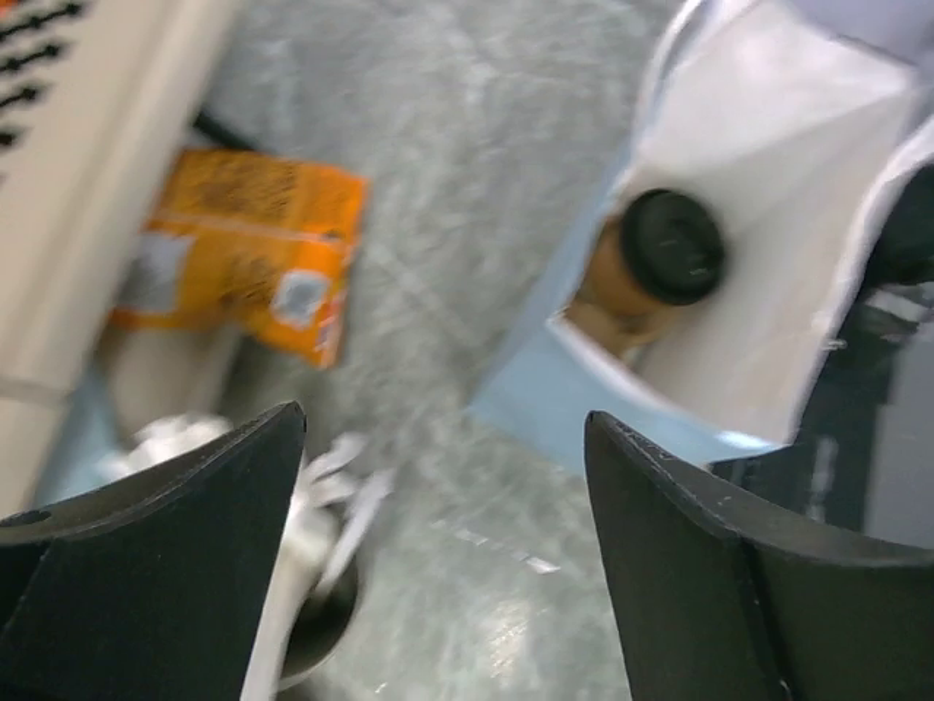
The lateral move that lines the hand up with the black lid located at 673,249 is 15 centimetres to the right.
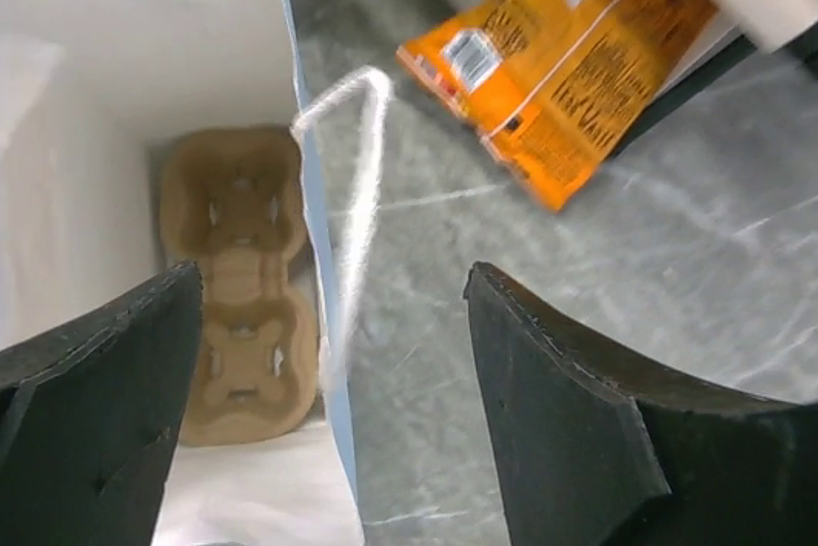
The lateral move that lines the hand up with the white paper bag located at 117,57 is 11 centimetres to the left.
